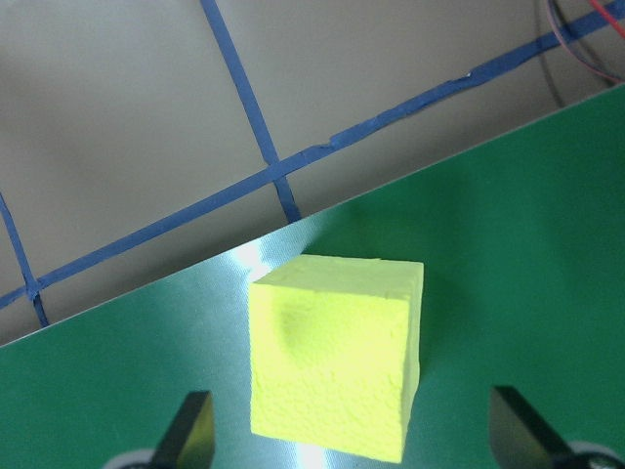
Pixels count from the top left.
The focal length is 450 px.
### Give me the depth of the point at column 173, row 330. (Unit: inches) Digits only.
10.0

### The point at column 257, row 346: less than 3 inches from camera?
No

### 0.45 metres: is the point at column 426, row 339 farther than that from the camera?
No

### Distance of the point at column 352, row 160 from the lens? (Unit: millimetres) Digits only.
283

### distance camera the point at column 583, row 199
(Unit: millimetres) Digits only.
187

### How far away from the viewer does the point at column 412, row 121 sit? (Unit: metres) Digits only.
0.269

